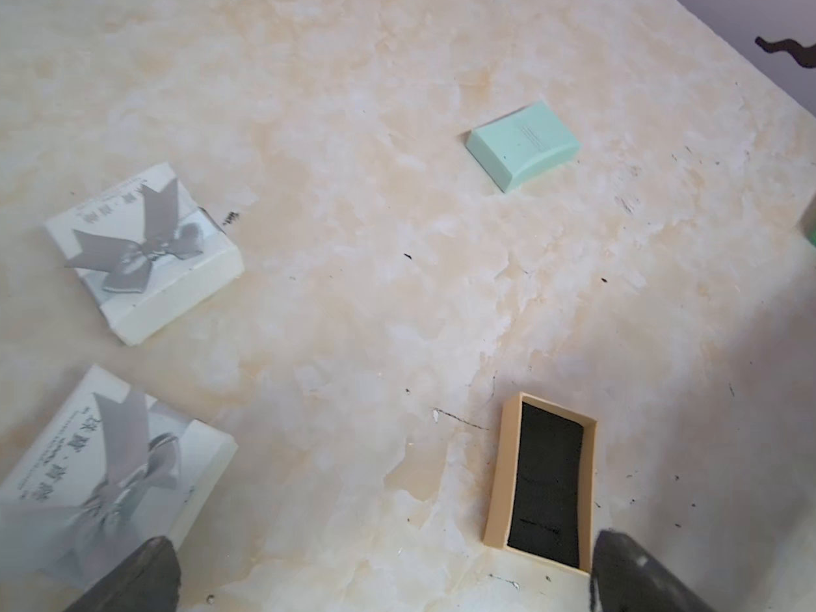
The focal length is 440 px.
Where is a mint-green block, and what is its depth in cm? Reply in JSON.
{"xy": [521, 145], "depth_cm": 34.2}
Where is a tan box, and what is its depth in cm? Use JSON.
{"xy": [547, 500], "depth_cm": 23.8}
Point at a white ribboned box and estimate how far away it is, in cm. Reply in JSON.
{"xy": [118, 218], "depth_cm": 23.9}
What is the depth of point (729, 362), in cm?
31.3
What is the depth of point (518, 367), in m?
0.28
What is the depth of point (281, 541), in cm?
22.2
